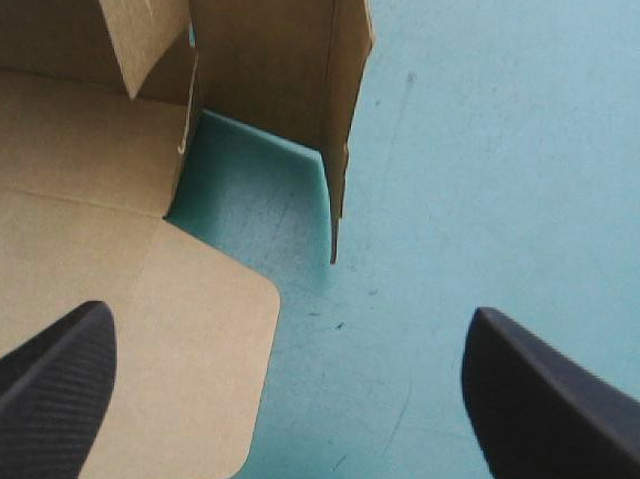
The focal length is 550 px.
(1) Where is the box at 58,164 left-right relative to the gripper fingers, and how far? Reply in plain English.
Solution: The off-center distance of the box at 58,164 from the gripper centerline is 6.7 in to the left.
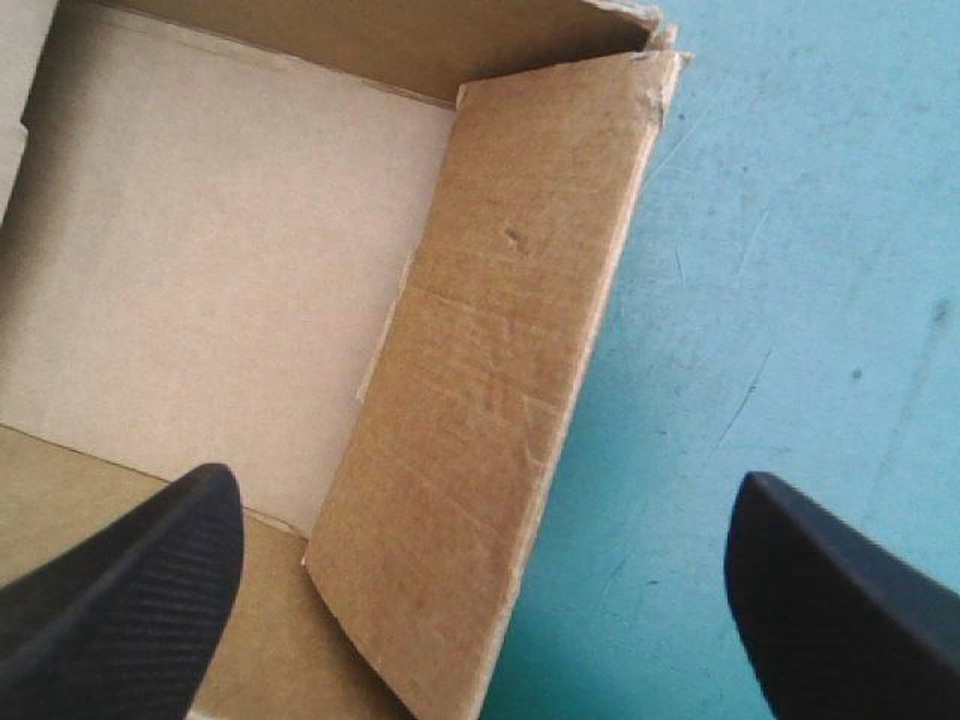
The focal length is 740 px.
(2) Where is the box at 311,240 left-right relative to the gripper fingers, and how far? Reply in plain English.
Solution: The off-center distance of the box at 311,240 from the gripper centerline is 2.7 in to the left.
